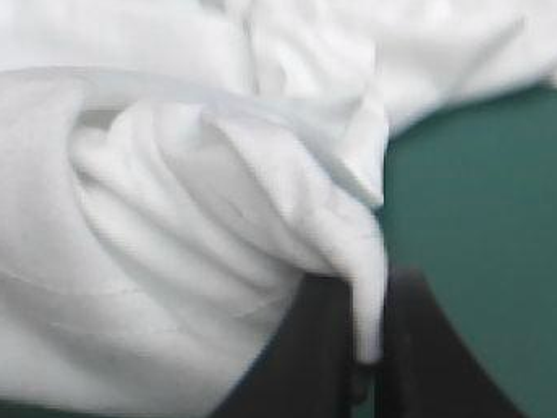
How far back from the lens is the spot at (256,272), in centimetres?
13.3 cm

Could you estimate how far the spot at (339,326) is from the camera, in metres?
0.100 m

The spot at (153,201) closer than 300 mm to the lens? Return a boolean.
True

